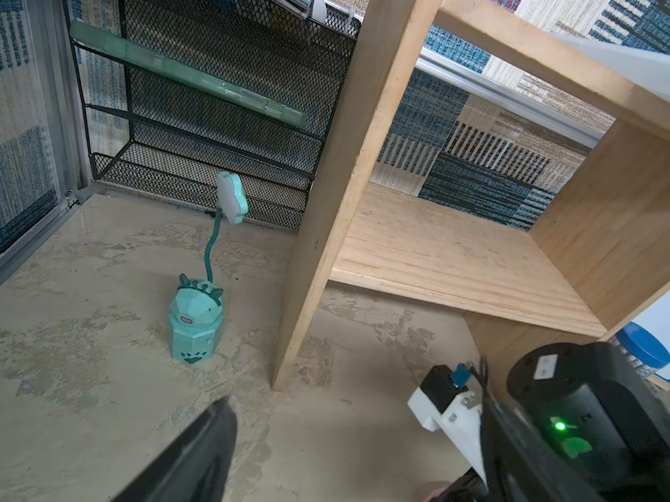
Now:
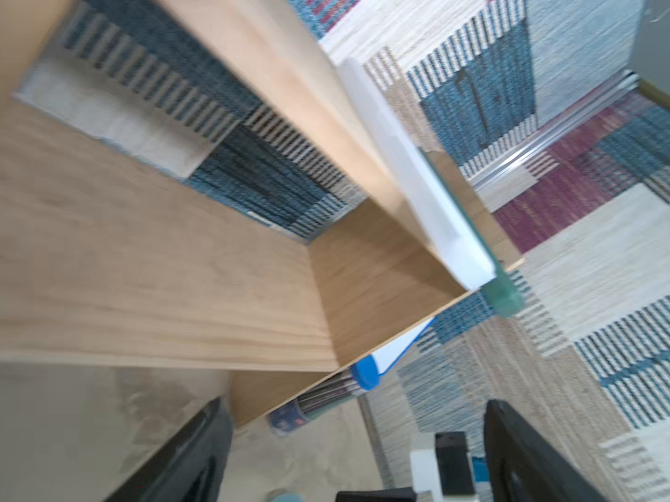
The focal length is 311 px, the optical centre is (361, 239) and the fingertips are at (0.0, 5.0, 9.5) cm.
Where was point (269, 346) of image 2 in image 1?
[527, 301]
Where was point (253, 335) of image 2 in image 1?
[509, 292]
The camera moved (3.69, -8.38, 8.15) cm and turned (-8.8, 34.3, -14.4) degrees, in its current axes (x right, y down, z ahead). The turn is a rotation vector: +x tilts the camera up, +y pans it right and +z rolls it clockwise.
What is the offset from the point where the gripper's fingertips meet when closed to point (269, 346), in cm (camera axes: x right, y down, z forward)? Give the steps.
In image 1: (527, 301)
Lens distortion: small
With the camera's turn undone = (527, 301) rotated by (8.8, -34.3, 14.4) degrees = (315, 260)
Shift in y = 260 - 346 = -86 px
Pixels from centre = 260 - 239 = 21 px
Depth = (focal length * move down - pixels from centre * move ahead) / shift = (311 * (-8.38) - 21 * 8.15) / (-86) = (-2606.18 - 171.15) / (-86) = -2777.33 / (-86) = 32.3 cm
Right of the camera ~ -9.5 cm
Down from the camera ~ 10.4 cm
Offset = (right, down, depth) - fingertips = (-9.5, 10.4, 32.3) - (0.0, 5.0, 9.5) = (-9.5, 5.4, 22.8) cm
Is that point where the fingertips would close? no
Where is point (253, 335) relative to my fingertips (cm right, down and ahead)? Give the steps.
In image 1: (509, 292)
Lens distortion: small
With the camera's turn undone = (509, 292) rotated by (8.8, -34.3, 14.4) degrees = (303, 250)
Shift in y = 250 - 335 = -85 px
Pixels from centre = 250 - 239 = 11 px
Depth = (focal length * move down - pixels from centre * move ahead) / shift = (311 * (-8.38) - 11 * 8.15) / (-85) = (-2606.18 - 89.65) / (-85) = -2695.83 / (-85) = 31.7 cm
Right of the camera ~ -11.0 cm
Down from the camera ~ 9.2 cm
Offset = (right, down, depth) - fingertips = (-11.0, 9.2, 31.7) - (0.0, 5.0, 9.5) = (-11.0, 4.2, 22.2) cm
Is that point where the fingertips would close? no
